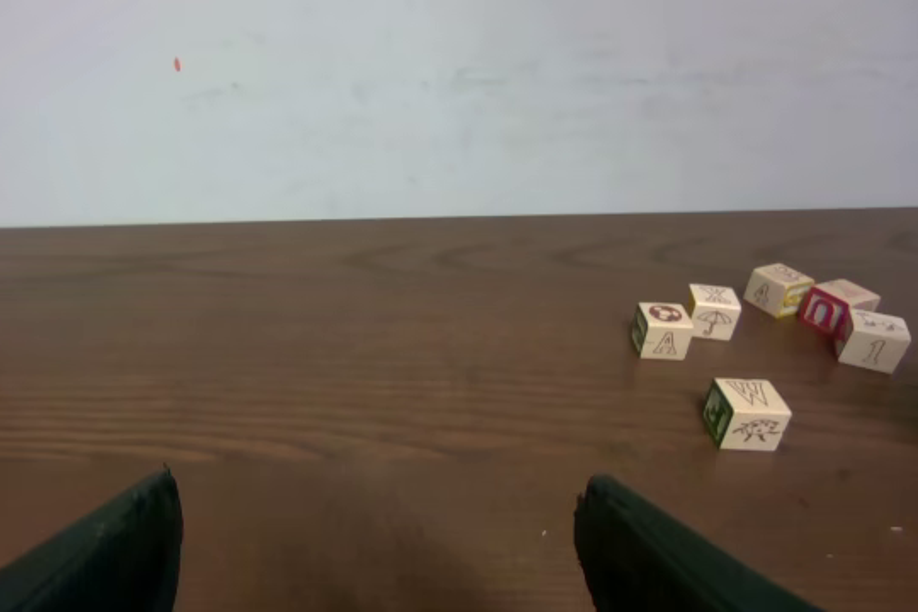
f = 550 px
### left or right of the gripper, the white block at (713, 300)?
right

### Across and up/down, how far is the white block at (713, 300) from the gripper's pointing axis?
right 0.239 meters / down 0.096 meters

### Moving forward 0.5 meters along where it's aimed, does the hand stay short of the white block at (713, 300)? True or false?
false

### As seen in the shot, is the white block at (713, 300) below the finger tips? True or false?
false

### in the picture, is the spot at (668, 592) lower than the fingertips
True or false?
true

